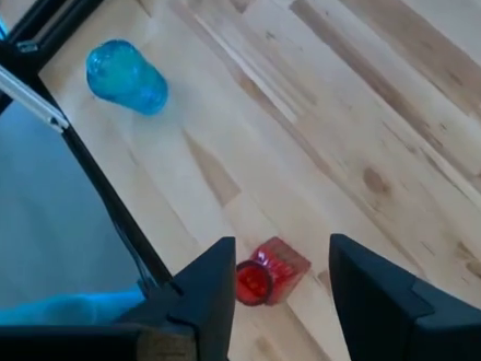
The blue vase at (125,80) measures 2.5 in across.
